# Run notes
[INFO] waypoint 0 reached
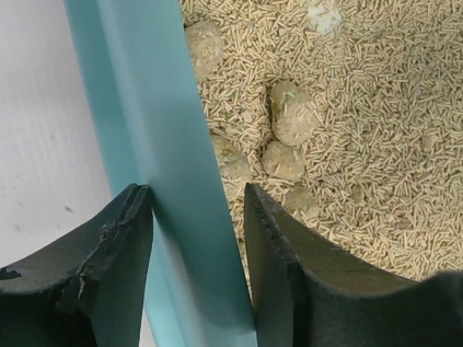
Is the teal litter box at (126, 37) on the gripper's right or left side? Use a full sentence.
The teal litter box at (126, 37) is positioned to the gripper's left.

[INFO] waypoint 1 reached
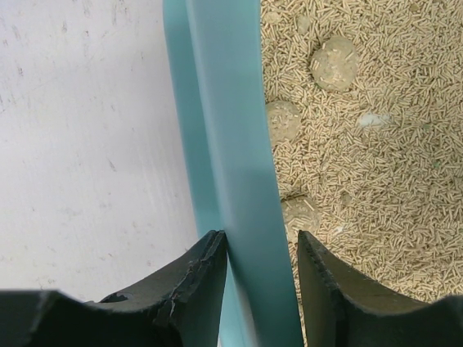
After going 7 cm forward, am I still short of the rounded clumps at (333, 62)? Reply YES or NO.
YES.

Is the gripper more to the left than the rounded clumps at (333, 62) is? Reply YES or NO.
YES.

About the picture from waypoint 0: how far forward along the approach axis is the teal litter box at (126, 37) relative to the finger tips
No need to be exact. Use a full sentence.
Depth-wise, along the approach, the teal litter box at (126, 37) lies in front of the fingers by 1 cm.

